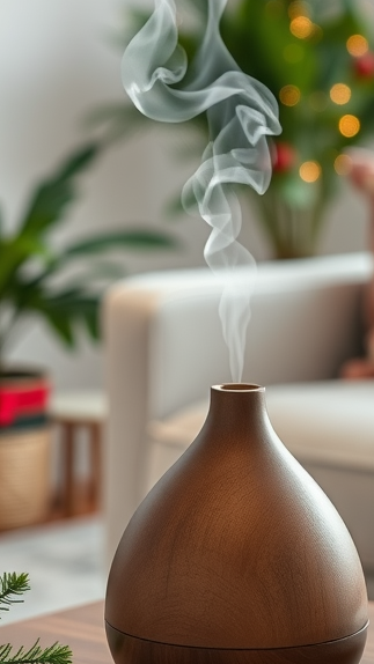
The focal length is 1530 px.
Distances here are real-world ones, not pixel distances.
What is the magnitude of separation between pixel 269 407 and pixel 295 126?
4.79ft

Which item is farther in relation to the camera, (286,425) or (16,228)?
(16,228)

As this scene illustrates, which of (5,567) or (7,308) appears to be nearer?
(5,567)

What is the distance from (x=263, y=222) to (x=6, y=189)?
2.12 ft

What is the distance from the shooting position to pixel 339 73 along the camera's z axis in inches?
142

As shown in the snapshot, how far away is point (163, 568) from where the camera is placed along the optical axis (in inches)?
41.1

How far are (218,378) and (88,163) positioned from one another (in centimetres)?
102

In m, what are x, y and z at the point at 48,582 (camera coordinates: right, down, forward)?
(-0.26, 0.47, 2.92)

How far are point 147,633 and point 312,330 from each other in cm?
163

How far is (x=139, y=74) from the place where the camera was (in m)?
1.30

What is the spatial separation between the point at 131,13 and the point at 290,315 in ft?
4.39

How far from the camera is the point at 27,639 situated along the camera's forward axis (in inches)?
50.2

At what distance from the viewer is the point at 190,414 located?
2.35 m

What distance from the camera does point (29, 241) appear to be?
3213mm

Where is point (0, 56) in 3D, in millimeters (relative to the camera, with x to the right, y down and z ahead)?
(-457, -676, 3738)

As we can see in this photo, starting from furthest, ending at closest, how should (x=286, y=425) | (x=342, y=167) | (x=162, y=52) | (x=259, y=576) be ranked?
(x=342, y=167), (x=162, y=52), (x=286, y=425), (x=259, y=576)

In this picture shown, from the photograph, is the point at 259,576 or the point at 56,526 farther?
the point at 56,526

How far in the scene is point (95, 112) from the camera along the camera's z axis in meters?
3.89

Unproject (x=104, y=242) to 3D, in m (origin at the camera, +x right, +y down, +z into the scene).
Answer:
(-0.18, -0.20, 3.39)

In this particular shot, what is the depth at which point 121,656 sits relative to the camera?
107 cm

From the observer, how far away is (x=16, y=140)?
12.5 ft

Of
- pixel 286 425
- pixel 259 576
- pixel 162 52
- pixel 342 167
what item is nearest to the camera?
pixel 259 576

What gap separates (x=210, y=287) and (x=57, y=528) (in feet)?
3.71
